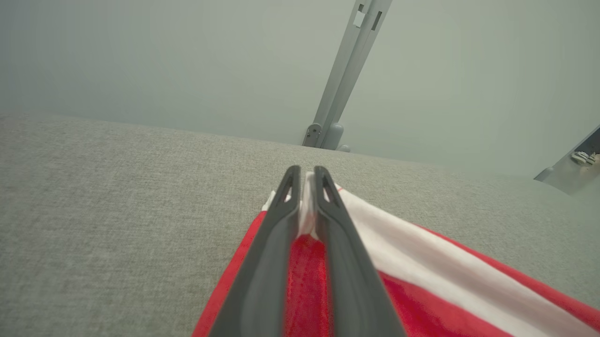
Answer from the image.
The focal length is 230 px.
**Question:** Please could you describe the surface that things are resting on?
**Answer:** A grey, fabric-like surface

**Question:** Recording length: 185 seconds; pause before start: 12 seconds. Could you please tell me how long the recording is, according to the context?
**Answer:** 185 seconds

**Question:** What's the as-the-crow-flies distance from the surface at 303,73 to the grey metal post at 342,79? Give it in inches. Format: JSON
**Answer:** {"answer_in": 3.7}

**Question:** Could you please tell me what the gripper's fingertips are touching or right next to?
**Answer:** The red and white fabric

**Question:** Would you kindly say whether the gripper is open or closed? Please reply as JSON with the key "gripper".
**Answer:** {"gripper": "closed"}

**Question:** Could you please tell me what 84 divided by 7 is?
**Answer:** 84 divided by 7 is 12.

